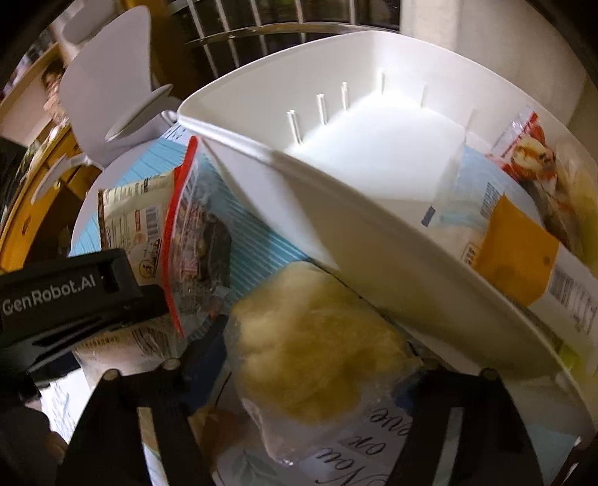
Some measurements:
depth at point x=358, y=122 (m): 0.194
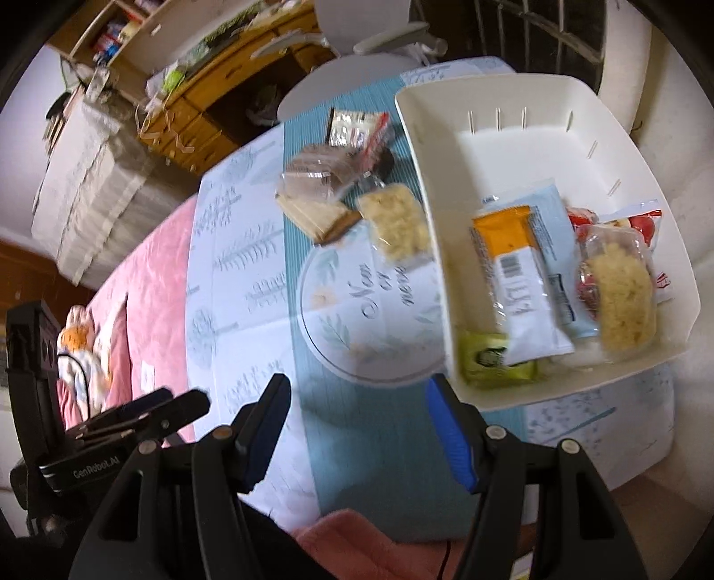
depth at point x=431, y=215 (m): 0.185
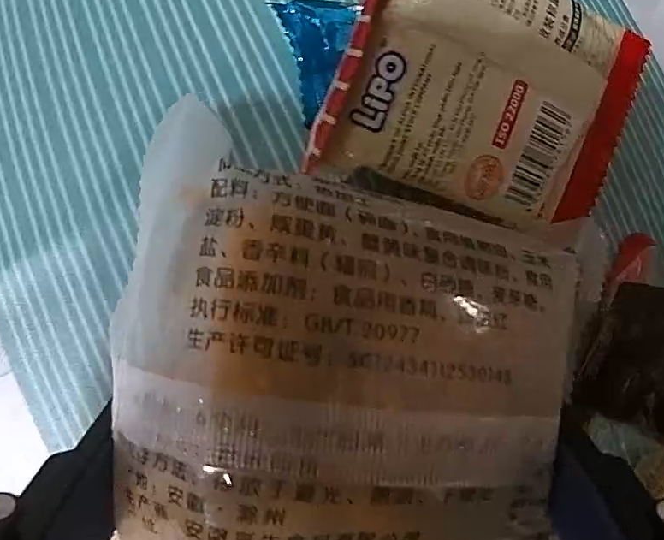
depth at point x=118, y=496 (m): 0.087
